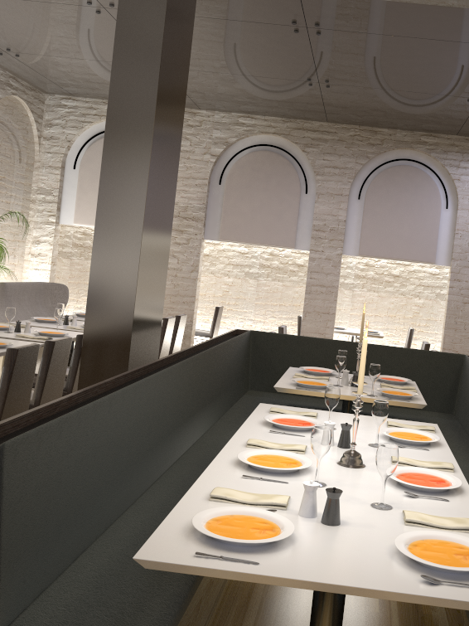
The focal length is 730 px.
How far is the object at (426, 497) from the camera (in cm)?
289.6
